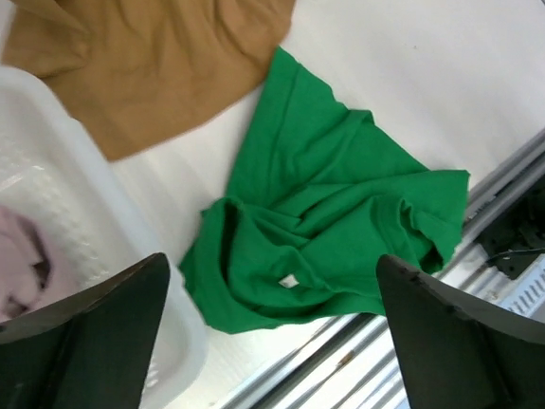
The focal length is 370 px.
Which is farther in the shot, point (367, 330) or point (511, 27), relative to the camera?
point (511, 27)

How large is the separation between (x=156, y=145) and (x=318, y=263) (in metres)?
0.20

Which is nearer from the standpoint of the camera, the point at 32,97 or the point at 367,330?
the point at 32,97

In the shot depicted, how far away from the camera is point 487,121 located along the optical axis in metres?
0.48

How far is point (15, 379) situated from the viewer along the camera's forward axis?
0.206 feet

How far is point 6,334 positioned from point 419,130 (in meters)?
0.47

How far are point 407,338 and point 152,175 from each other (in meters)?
0.32

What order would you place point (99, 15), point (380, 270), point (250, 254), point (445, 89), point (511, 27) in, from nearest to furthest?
point (380, 270) < point (250, 254) < point (99, 15) < point (445, 89) < point (511, 27)

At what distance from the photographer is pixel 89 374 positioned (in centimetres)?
8.7

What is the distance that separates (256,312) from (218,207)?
10.2 centimetres

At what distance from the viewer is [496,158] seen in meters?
0.47

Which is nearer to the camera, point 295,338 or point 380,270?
point 380,270

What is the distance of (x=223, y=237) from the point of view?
326mm

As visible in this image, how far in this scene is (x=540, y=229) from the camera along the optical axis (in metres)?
0.44

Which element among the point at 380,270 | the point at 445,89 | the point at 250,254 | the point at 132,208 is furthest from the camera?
the point at 445,89

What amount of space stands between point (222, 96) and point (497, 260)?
1.232ft

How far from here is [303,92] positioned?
0.39 m

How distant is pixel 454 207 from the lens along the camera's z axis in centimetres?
41.5

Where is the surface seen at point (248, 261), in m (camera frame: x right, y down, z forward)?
(-0.020, 0.050, 0.322)

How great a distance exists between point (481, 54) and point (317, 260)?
379mm

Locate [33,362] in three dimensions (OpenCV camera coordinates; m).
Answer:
(-0.044, 0.029, 0.067)

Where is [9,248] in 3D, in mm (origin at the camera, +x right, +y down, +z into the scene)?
(-194, 32, 273)

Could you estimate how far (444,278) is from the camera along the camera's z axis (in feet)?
1.40
